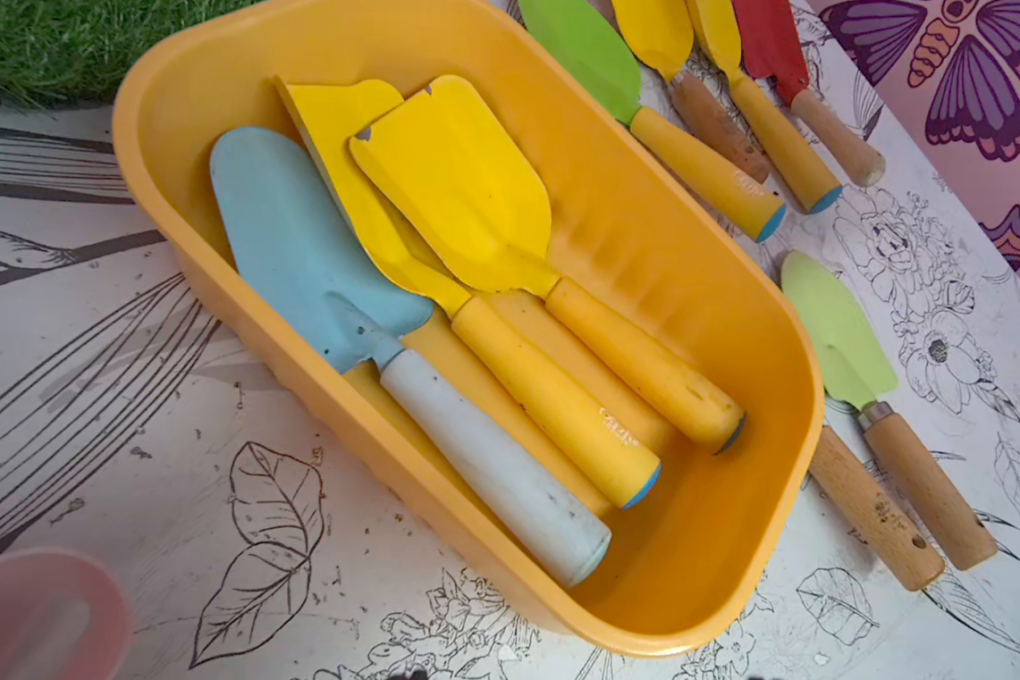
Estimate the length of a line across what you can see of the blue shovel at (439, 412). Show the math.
True span: about 18.7 cm
Edges: (215, 144), (580, 581)
Span in pixels = sqrt((580 - 215)^2 + (581 - 144)^2) = 569 px
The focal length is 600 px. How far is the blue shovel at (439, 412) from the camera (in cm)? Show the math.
Distance from the camera = focal length * true span / span in pixels = 600 * 18.7 / 569 = 19.7 cm
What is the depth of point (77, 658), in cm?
14.4
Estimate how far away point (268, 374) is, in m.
0.220
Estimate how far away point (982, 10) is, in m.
0.476
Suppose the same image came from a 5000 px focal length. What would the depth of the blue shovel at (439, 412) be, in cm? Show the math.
Distance from the camera = focal length * true span / span in pixels = 5000 * 18.7 / 569 = 164.3 cm
